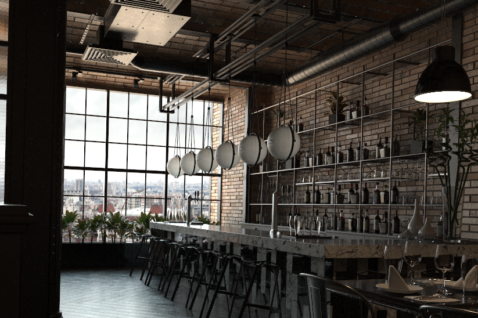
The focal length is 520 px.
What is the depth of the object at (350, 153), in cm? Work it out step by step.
Edge pixels: (350, 142), (350, 162)
Actual span ~ 27.2 cm
Span in the image = 162 - 142 = 20 px
Distance from the camera = focal length * actual span / span in the image = 520 * 27.2 / 20 = 707.2 cm
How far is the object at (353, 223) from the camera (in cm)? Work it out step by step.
Edge pixels: (352, 213), (352, 231)
Actual span ~ 25.3 cm
Span in the image = 231 - 213 = 18 px
Distance from the camera = focal length * actual span / span in the image = 520 * 25.3 / 18 = 730.9 cm
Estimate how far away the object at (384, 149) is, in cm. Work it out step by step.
Edge pixels: (385, 137), (385, 157)
Actual span ~ 25.7 cm
Span in the image = 157 - 137 = 20 px
Distance from the camera = focal length * actual span / span in the image = 520 * 25.7 / 20 = 668.2 cm
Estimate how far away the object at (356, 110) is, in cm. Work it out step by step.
Edge pixels: (356, 100), (356, 118)
Actual span ~ 24.8 cm
Span in the image = 118 - 100 = 18 px
Distance from the camera = focal length * actual span / span in the image = 520 * 24.8 / 18 = 716.4 cm
